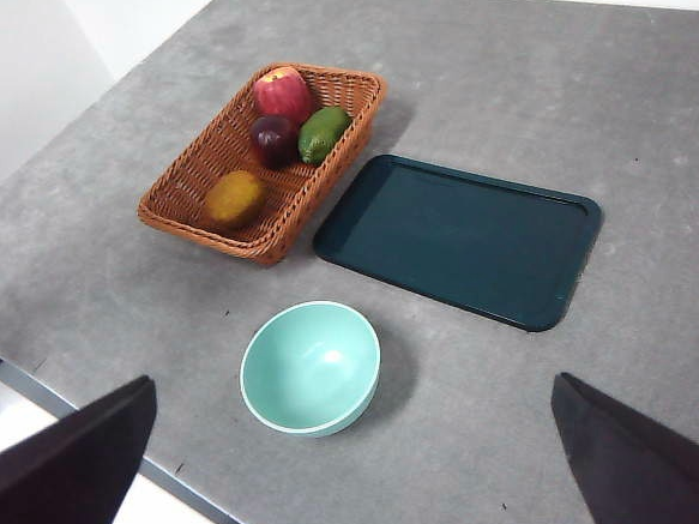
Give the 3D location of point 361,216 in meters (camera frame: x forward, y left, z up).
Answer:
(0.604, -0.013, 0.051)

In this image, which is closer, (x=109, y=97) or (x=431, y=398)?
(x=431, y=398)

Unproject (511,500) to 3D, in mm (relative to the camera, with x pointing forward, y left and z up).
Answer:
(402, -120, -177)

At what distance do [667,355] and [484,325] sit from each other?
0.146m

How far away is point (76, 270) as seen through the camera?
661 mm

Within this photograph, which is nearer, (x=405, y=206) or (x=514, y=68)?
(x=405, y=206)

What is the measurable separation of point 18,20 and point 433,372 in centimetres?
132.7

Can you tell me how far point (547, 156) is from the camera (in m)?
0.600

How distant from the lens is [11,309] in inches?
25.40

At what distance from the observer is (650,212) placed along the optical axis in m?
0.526

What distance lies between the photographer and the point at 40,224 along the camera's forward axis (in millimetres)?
729

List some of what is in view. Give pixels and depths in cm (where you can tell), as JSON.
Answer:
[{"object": "wicker basket", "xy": [261, 167]}, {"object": "dark red-purple fruit", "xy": [275, 139], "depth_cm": 63.3}, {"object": "bowl", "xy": [311, 367], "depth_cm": 49.3}, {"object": "worktop", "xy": [631, 108], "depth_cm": 61.4}, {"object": "green fruit", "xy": [323, 131], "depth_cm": 62.0}, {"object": "dark tray", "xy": [459, 239], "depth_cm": 55.4}]

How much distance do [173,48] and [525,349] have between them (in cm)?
79.5

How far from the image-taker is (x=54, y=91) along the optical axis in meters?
1.390

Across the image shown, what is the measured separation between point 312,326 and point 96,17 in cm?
119.9

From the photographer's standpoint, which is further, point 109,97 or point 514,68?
point 109,97

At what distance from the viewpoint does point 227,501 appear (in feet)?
1.476

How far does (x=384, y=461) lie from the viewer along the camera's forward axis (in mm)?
442
